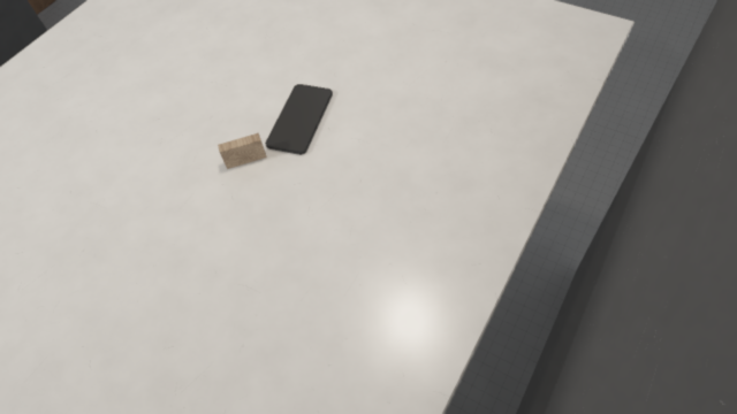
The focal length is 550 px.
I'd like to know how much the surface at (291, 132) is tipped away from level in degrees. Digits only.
0
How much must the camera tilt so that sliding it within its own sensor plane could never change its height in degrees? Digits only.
34
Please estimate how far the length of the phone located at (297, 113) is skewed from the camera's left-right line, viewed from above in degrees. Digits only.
73
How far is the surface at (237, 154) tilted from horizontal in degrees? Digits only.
90
